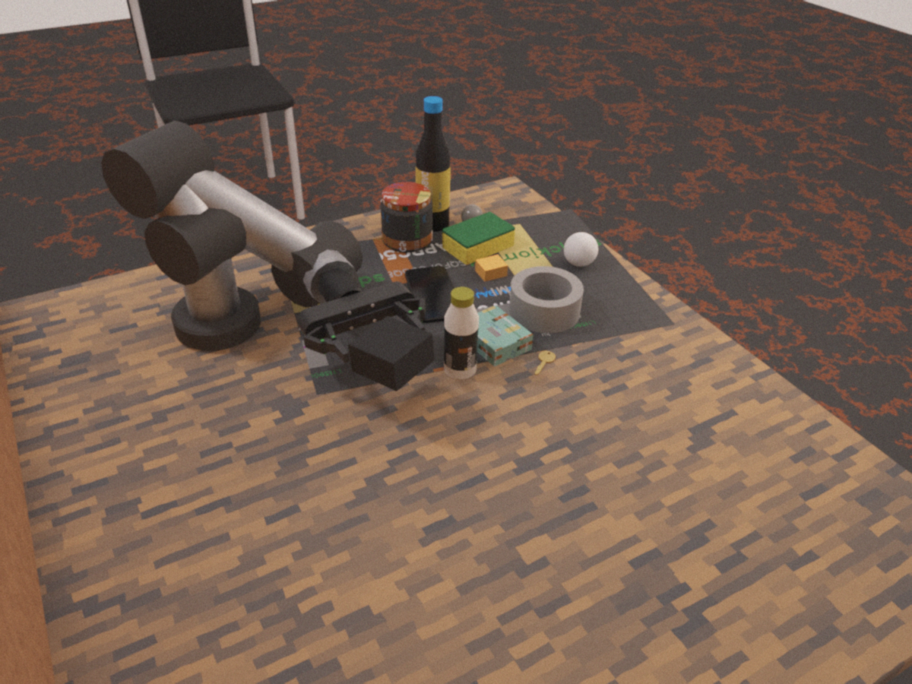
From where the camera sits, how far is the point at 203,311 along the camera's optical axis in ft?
3.561

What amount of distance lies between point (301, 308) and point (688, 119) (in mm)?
3064

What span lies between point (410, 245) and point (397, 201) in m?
0.080

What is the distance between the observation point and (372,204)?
3.001 meters

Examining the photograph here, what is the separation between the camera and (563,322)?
1.143 metres

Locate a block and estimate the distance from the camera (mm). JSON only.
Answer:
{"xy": [491, 267], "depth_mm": 1248}

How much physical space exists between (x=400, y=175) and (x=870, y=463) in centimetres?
251.2

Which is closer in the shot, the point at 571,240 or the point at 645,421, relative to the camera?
the point at 645,421

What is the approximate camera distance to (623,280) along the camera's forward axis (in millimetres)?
1264

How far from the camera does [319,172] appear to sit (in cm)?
320.0

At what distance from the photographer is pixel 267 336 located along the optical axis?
1.131m

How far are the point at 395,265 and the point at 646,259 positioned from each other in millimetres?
1646

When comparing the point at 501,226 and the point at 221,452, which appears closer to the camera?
the point at 221,452

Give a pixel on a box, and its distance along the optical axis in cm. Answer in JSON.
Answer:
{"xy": [501, 337], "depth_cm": 109.3}

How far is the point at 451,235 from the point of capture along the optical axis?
129.2cm

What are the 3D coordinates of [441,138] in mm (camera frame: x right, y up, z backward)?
(-24, 341, -1283)

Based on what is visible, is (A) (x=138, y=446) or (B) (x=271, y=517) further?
(A) (x=138, y=446)

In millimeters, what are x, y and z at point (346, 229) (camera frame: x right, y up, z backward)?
(-166, 170, -1163)

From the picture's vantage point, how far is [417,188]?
129.9 centimetres
